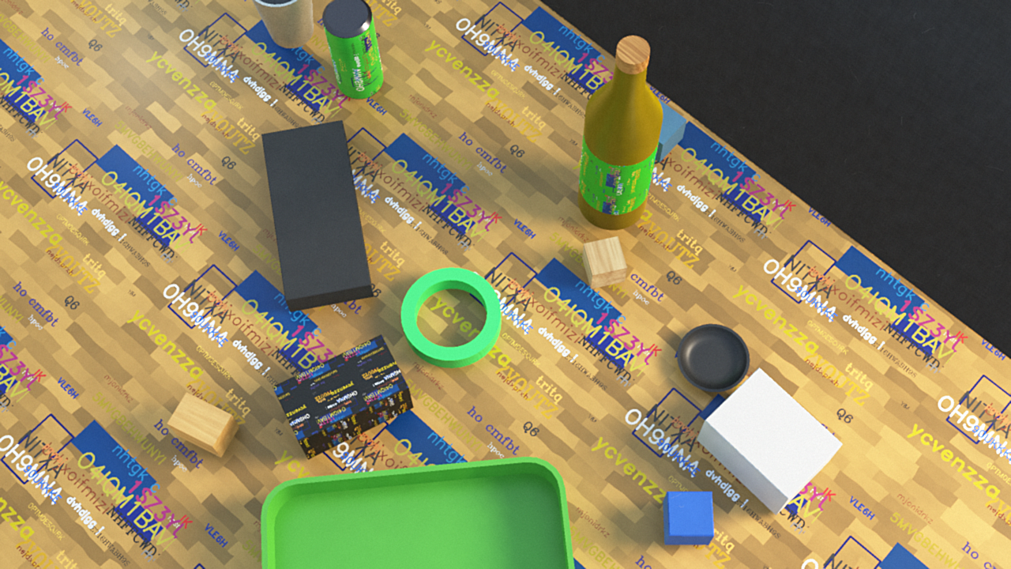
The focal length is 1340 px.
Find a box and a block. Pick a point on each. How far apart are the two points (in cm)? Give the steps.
Box: pixel (343, 397), depth ≈ 132.5 cm
Block: pixel (203, 424), depth ≈ 134.3 cm
Offset across the image ≈ 14.6 cm
Depth offset = 134.3 - 132.5 = 1.8 cm
Total distance = √(offset across the image² + depth offset²) = √(14.6² + 1.8²) = 14.7 cm
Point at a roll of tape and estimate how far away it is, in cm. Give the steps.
Pixel: (443, 283)
Opposite edges: (401, 318), (501, 318)
Span in the image = 501 - 401 = 100 px
Physical span ≈ 10.4 cm
Distance from the camera = focal length × physical span / span in the image = 1340 × 10.4 / 100 = 139.4 cm
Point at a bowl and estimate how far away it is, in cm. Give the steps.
Pixel: (713, 357)
Opposite edges: (677, 357), (749, 357)
Span in the image = 749 - 677 = 72 px
Physical span ≈ 7.5 cm
Distance from the camera = focal length × physical span / span in the image = 1340 × 7.5 / 72 = 139.6 cm
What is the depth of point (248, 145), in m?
1.511
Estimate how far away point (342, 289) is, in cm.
140.5
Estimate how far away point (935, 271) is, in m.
1.987
